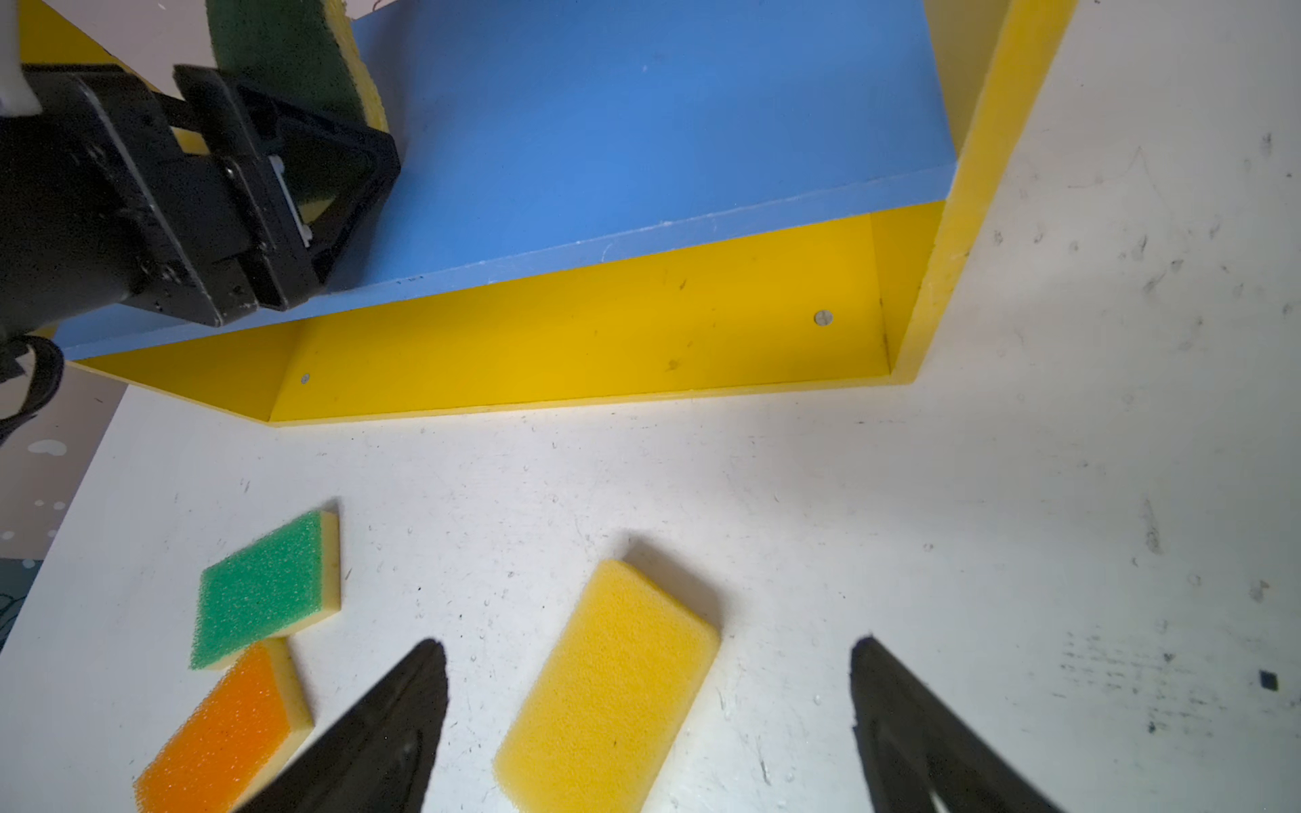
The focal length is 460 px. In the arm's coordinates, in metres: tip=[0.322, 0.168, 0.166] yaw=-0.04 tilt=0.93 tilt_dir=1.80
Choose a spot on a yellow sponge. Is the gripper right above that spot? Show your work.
Yellow sponge: at (585, 749)
Going straight down, the gripper lands at: (750, 633)
Gap right in the picture ≈ -0.079 m
Gap up in the picture ≈ -0.047 m
Picture right, in the arm's axes = (cos(yaw), sin(yaw)) = (cos(-0.04), sin(-0.04)) = (0.999, -0.040)
Picture up, in the arm's axes = (-sin(yaw), cos(yaw)) = (0.040, 0.999)
Move = gap right × picture right + gap up × picture up = -0.079 × (0.999, -0.040) + (-0.047) × (0.040, 0.999) = (-0.081, -0.044) m
Goal = tip + move = (0.322, 0.168) + (-0.081, -0.044) = (0.241, 0.124) m
Distance to move = √((-0.081)² + (-0.044)²) = 0.092 m
Lined up (within 0.02 m)? 0.092 ≥ 0.02, so no
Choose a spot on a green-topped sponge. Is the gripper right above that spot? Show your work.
Green-topped sponge: at (268, 591)
Going straight down, the gripper lands at: (750, 633)
Gap right in the picture ≈ -0.329 m
Gap up in the picture ≈ 0.023 m
Picture right, in the arm's axes = (cos(yaw), sin(yaw)) = (cos(-0.04), sin(-0.04)) = (0.999, -0.040)
Picture up, in the arm's axes = (-sin(yaw), cos(yaw)) = (0.040, 0.999)
Move = gap right × picture right + gap up × picture up = -0.329 × (0.999, -0.040) + 0.023 × (0.040, 0.999) = (-0.328, 0.036) m
Goal = tip + move = (0.322, 0.168) + (-0.328, 0.036) = (-0.006, 0.204) m
Distance to move = √((-0.328)² + 0.036²) = 0.330 m
Lined up (within 0.02 m)? 0.330 ≥ 0.02, so no
